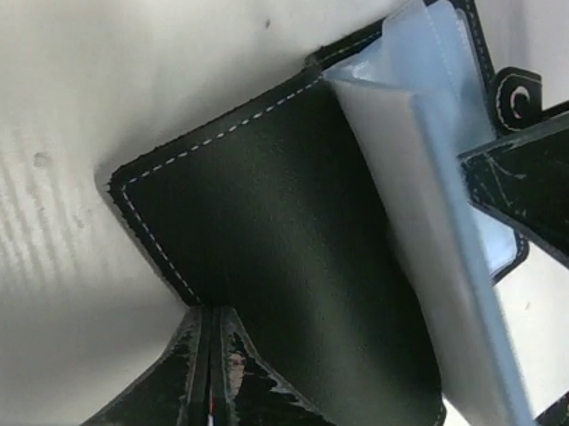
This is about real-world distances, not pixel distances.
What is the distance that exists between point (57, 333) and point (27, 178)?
1.35 inches

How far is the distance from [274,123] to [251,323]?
52 mm

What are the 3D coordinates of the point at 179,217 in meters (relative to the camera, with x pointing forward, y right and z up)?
(0.140, -0.025, -0.001)

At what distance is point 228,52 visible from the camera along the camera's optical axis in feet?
0.498

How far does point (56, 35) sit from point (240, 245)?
64 millimetres

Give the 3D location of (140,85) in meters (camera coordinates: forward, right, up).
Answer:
(0.137, -0.033, 0.029)

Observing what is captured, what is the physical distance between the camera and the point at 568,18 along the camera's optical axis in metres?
0.255

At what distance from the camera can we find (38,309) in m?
0.124

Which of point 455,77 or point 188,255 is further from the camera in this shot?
point 455,77

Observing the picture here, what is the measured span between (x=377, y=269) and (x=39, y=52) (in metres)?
0.109

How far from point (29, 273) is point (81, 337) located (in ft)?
0.063

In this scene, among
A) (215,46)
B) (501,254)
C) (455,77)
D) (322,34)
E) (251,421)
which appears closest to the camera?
(251,421)

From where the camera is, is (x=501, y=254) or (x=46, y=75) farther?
(x=501, y=254)

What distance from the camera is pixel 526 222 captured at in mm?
185

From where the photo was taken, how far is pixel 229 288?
150 millimetres

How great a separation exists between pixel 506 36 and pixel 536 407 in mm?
153

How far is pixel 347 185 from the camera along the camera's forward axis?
0.560 ft

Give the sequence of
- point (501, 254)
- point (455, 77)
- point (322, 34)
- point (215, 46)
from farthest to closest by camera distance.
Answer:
point (501, 254) > point (455, 77) > point (322, 34) > point (215, 46)

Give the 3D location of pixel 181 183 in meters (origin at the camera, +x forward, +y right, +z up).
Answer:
(0.139, -0.024, 0.007)

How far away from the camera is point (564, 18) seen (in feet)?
0.829

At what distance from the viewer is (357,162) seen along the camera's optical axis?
172 mm

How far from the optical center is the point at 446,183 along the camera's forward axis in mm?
154
